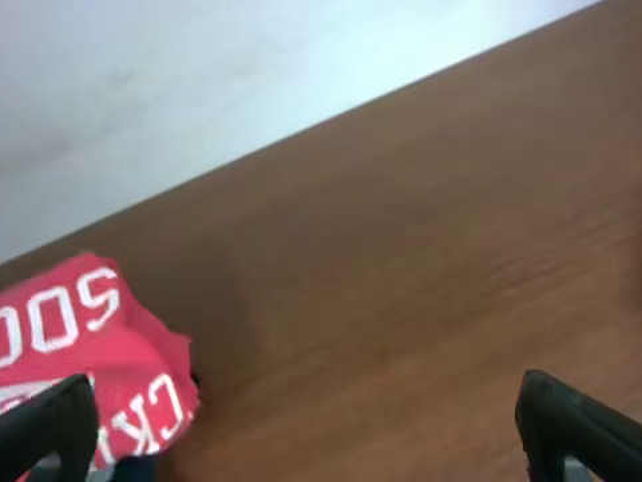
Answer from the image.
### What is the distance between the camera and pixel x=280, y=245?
47.5 centimetres.

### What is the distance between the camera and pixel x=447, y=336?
33.8 centimetres.

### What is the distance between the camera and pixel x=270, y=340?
38.2 centimetres.

